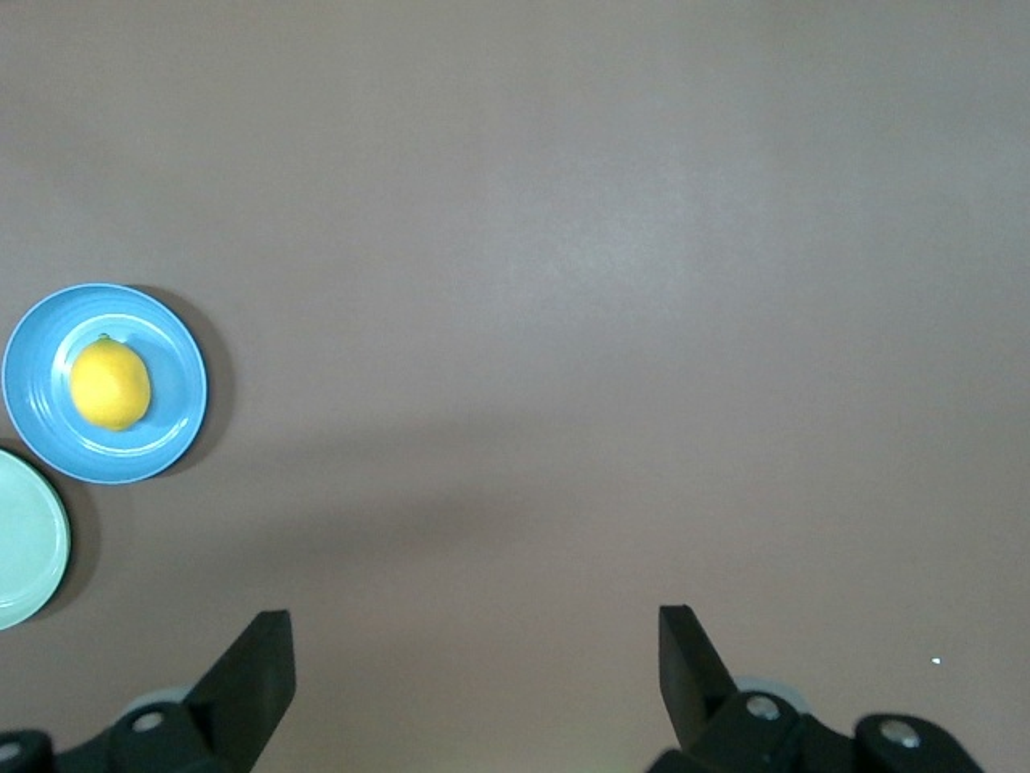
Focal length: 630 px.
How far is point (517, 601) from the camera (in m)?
0.655
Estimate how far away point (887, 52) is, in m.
0.601
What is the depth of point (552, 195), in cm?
61.3
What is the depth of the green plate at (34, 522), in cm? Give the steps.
True size ≈ 14.8 cm
Edge pixels: (35, 469), (35, 612)
Size in pixels = 612 − 469 = 143 px
Depth = focal length × true size ÷ size in pixels = 630 × 14.8 ÷ 143 = 65.2 cm
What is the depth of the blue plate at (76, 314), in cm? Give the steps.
True size ≈ 19.7 cm
Edge pixels: (105, 284), (105, 483)
Size in pixels = 483 − 284 = 199 px
Depth = focal length × true size ÷ size in pixels = 630 × 19.7 ÷ 199 = 62.4 cm
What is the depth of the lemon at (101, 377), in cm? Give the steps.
True size ≈ 7.8 cm
Edge pixels: (78, 354), (141, 416)
Size in pixels = √((141 − 78)² + (416 − 354)²) = 88 px
Depth = focal length × true size ÷ size in pixels = 630 × 7.8 ÷ 88 = 55.8 cm
